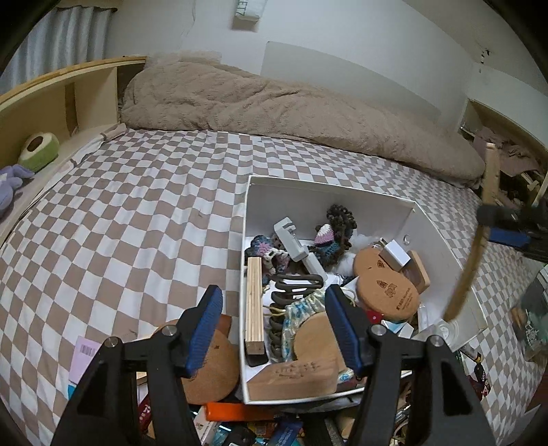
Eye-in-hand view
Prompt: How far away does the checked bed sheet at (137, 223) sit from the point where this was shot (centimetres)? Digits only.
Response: 31.8

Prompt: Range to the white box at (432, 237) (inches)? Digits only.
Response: 11.0

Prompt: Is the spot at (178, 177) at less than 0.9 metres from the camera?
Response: yes

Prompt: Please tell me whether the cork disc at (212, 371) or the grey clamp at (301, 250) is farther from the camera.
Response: grey clamp

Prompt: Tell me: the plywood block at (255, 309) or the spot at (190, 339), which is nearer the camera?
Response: spot at (190, 339)

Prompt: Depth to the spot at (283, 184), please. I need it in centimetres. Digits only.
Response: 28.8

